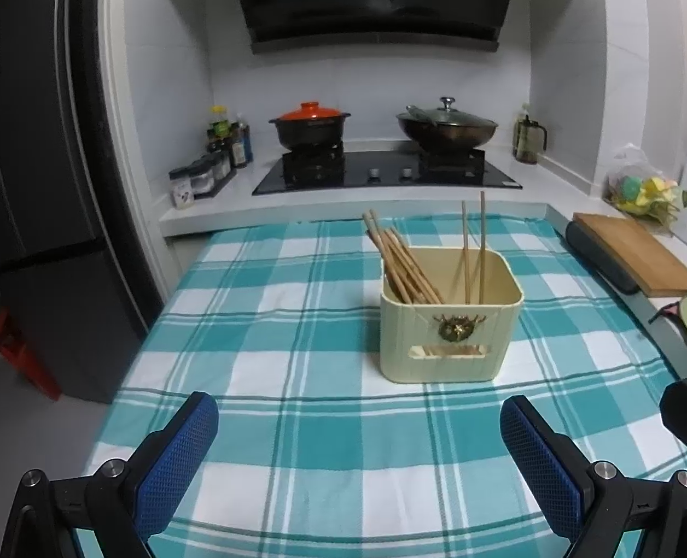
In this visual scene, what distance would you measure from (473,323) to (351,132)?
1.082 metres

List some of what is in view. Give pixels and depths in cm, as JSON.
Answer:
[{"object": "teal checked tablecloth", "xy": [305, 463], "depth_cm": 31.6}, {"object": "cream holder box", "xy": [450, 338], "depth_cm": 34.7}]

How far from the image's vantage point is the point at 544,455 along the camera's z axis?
70mm

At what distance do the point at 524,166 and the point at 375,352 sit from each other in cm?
99.4

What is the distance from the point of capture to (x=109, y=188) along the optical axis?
66.6cm

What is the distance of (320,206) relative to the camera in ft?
2.565

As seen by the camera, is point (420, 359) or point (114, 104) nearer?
point (420, 359)

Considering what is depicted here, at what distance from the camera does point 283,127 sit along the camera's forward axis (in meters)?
0.917

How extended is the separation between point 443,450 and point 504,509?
0.095 metres

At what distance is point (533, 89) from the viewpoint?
103.2cm

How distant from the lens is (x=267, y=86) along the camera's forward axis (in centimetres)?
111.3

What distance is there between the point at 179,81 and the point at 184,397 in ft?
3.118

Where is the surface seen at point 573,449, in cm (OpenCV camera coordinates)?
(6.2, 4.5, 6.7)

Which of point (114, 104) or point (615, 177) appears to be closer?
point (114, 104)

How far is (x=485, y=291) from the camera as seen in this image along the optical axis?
0.431 meters

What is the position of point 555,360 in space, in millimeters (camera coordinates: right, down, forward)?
(298, 111, 399)

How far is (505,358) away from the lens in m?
0.415

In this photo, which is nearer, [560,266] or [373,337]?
[373,337]
